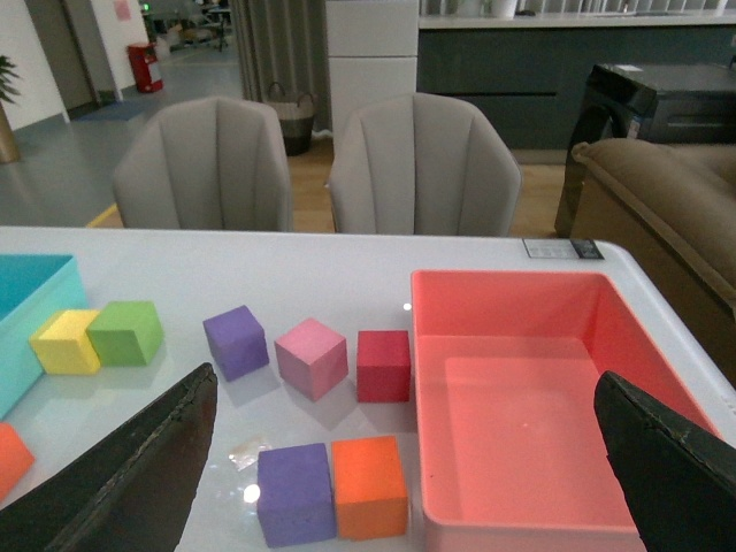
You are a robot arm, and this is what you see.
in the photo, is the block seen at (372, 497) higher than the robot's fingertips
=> No.
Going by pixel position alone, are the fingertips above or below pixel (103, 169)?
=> Below.
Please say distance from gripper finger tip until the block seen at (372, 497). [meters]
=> 0.316m.
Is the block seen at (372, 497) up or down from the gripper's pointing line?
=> Down.
